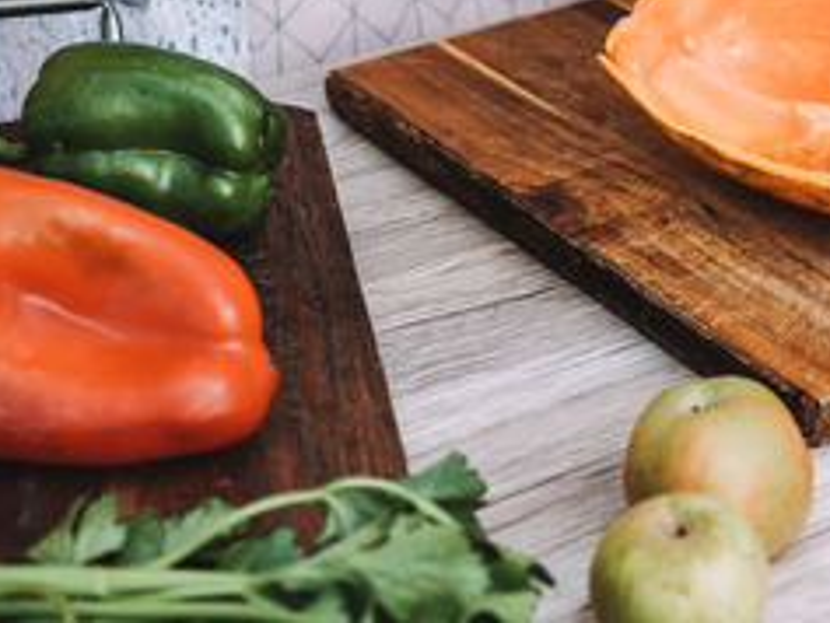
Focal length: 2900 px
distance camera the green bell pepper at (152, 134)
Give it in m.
It's about 1.25 metres away.
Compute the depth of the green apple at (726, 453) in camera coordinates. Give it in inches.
Depth: 43 inches.
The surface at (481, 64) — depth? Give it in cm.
Maybe 150 centimetres.
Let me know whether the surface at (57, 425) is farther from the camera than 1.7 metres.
nope
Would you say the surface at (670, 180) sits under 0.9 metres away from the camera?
nope
